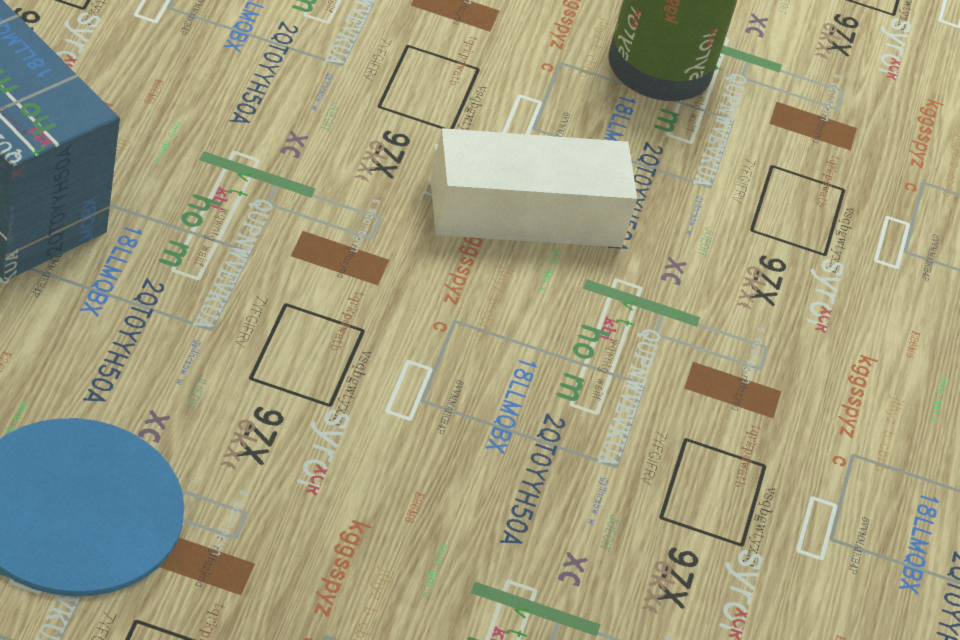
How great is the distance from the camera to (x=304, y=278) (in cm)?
138.4

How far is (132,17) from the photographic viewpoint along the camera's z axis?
1.486 meters

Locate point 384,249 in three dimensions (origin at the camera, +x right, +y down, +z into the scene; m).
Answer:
(-0.047, -0.035, 1.407)

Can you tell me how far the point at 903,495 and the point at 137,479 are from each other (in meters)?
0.366

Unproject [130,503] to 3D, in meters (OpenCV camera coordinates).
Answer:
(-0.156, 0.082, 1.269)

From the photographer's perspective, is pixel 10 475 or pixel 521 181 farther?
pixel 521 181

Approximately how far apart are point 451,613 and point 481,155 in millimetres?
259

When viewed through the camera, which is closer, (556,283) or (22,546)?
(22,546)

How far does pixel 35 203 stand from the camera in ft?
4.339

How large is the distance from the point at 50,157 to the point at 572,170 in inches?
10.52

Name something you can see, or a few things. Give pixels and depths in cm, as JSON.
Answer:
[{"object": "block", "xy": [532, 188], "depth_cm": 140.2}]

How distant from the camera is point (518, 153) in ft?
4.650

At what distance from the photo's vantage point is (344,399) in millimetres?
1337

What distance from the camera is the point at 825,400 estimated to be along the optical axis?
4.564 ft

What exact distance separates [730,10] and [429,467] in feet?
1.058

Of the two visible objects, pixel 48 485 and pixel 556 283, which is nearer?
pixel 48 485

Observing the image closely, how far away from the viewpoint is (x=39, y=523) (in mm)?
1253

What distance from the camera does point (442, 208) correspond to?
55.32 inches
